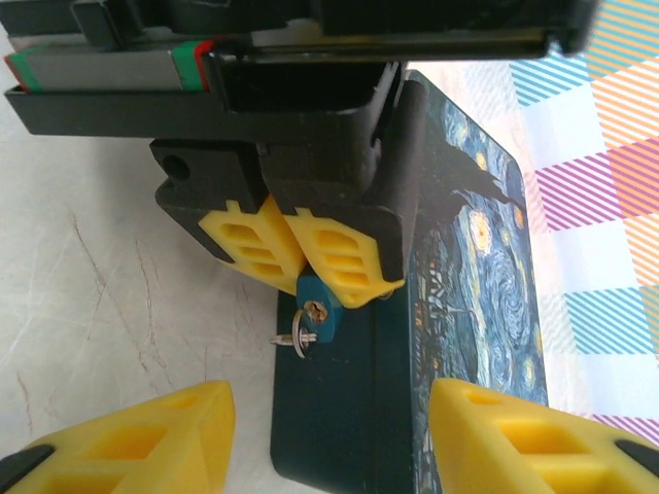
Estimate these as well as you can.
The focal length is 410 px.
Say how far the tool tip is from the starry-night box at <474, 257>. (in inches) Answer in a sentence.
The starry-night box at <474, 257> is located 4.4 inches from the end effector's fingertips.

Say how far the tool tip is from the padlock at <325, 321>. (in inches) Answer in a sentence.
The padlock at <325, 321> is located 1.4 inches from the end effector's fingertips.

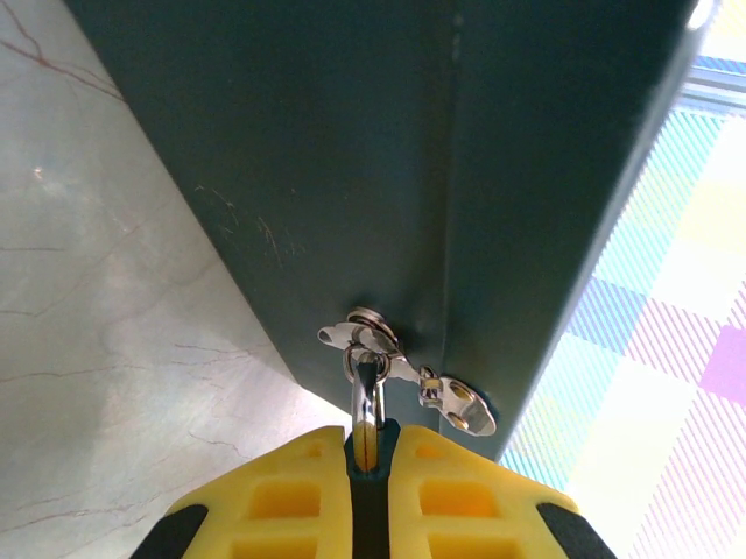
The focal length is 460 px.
Say how far the tool tip is from the silvery shackle at <365, 396>. (in inches) Answer in a sentence.
The silvery shackle at <365, 396> is located 0.5 inches from the end effector's fingertips.

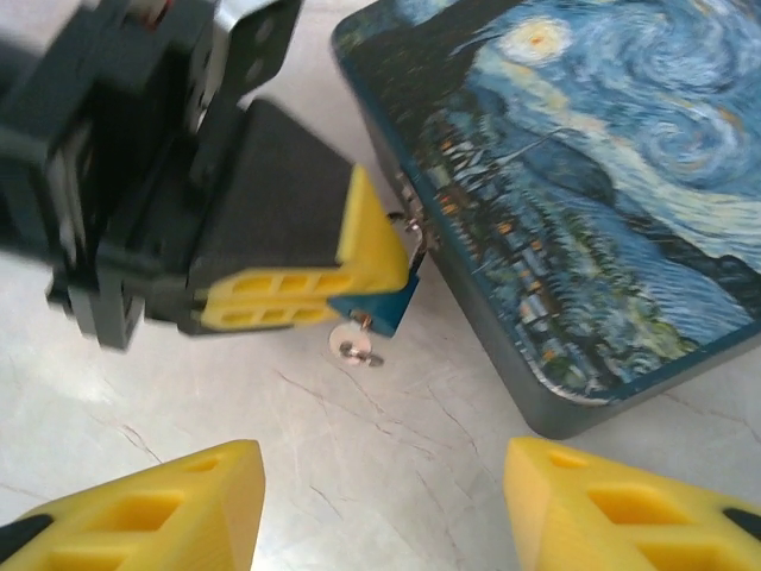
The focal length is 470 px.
Say how far the tool tip is from the starry-night box at <595, 179>. (in inches) Answer in a sentence.
The starry-night box at <595, 179> is located 3.7 inches from the end effector's fingertips.

